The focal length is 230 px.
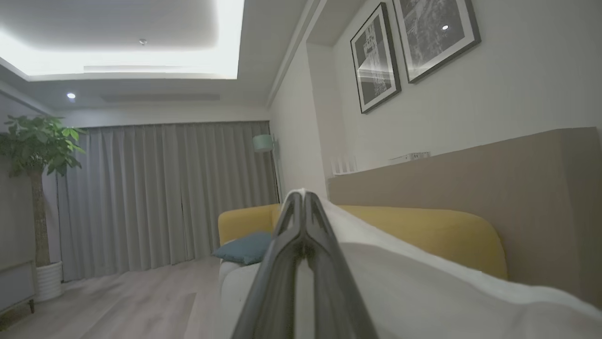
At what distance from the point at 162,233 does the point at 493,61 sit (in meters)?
3.898

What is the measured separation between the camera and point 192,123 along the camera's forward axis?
358.2 cm

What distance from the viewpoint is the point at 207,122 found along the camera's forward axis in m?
3.637

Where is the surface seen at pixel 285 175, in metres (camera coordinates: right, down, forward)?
(-0.218, -0.062, 3.250)

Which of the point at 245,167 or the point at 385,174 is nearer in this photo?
the point at 385,174

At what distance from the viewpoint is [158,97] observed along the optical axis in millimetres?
3253

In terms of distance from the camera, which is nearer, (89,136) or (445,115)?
(445,115)

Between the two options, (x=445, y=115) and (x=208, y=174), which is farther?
(x=208, y=174)

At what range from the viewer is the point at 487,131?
99.5 cm

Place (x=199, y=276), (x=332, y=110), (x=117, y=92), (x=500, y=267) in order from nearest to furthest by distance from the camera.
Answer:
(x=500, y=267) → (x=332, y=110) → (x=199, y=276) → (x=117, y=92)

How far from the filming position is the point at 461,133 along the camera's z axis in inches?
43.73

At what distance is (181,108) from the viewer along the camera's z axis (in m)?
3.483

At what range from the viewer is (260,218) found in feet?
9.374

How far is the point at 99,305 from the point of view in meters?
2.022

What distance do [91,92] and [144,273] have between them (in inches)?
96.53

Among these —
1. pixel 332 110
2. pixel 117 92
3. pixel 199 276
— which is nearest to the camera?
pixel 332 110

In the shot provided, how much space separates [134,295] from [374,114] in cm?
275.9

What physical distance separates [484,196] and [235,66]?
9.298 ft

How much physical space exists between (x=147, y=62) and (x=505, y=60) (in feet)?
10.982

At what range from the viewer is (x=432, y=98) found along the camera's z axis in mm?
1239

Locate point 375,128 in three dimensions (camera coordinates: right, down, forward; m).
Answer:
(0.560, -0.388, 1.726)

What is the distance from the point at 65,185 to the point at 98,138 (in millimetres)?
760

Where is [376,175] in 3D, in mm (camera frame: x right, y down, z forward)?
(439, -23, 1340)
